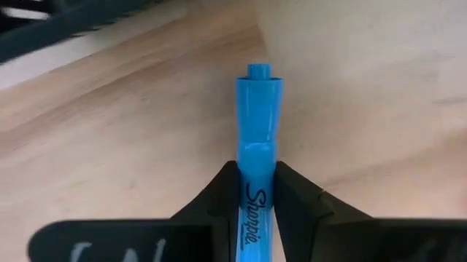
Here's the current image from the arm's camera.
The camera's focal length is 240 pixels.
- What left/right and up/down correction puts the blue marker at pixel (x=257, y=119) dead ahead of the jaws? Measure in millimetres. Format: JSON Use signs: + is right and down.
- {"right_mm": -2, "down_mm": -30}
